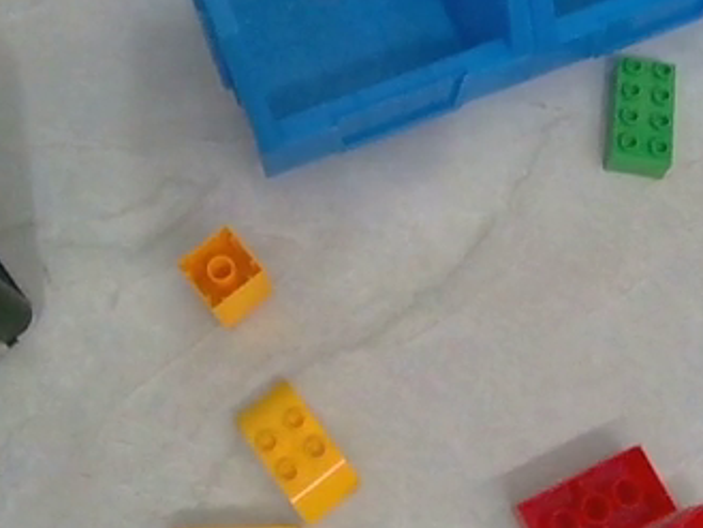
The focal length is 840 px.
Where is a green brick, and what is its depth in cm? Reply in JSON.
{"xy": [646, 82], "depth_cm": 46.5}
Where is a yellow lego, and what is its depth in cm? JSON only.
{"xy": [280, 428], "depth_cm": 39.6}
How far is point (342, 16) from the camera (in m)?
0.51
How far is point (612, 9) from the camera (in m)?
0.44
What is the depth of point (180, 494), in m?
0.40
